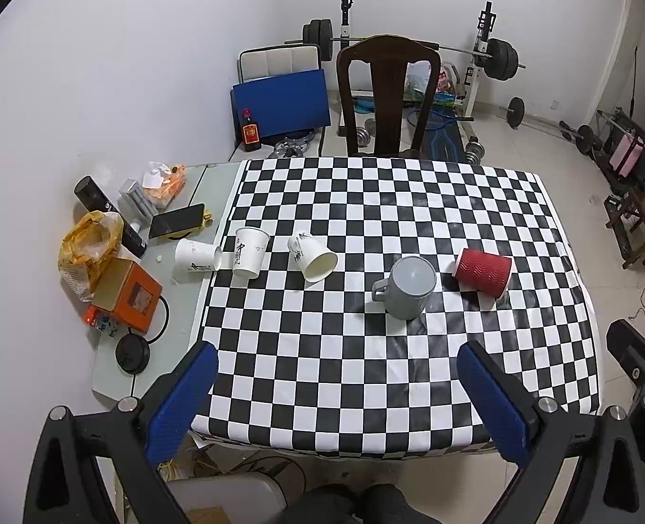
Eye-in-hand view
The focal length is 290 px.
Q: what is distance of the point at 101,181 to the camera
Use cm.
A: 53.7
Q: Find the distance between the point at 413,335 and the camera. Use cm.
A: 50.9
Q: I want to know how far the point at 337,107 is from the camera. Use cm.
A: 218.5
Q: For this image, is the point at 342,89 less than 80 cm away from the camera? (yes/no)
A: No
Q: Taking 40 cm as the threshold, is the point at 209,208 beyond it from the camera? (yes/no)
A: Yes
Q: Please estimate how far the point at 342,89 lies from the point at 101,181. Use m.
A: 0.924
